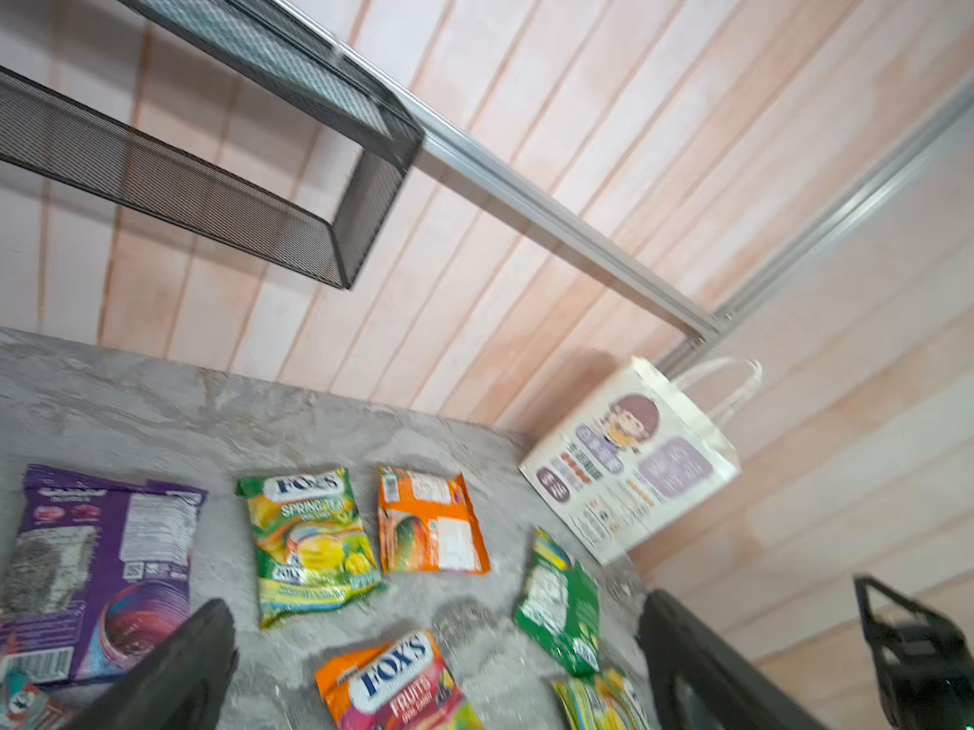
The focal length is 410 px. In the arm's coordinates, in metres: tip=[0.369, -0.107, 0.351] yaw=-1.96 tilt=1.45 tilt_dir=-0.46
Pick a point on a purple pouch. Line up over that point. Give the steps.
Purple pouch: at (94, 569)
Where the gripper would land: below the picture
Error right in the picture ≈ -0.126 m
Error up in the picture ≈ 0.132 m
Picture right, in the arm's axes = (cos(yaw), sin(yaw)) = (cos(-1.96), sin(-1.96)) = (-0.379, -0.925)
Picture up, in the arm's axes = (-sin(yaw), cos(yaw)) = (0.925, -0.379)
Move = error right × picture right + error up × picture up = -0.126 × (-0.379, -0.925) + 0.132 × (0.925, -0.379) = (0.170, 0.067) m
Target = tip + move = (0.369, -0.107) + (0.170, 0.067) = (0.539, -0.040) m
Distance to move = √(0.170² + 0.067²) = 0.183 m
Lined up to begin with (within 0.02 m)? 0.183 ≥ 0.02, so no
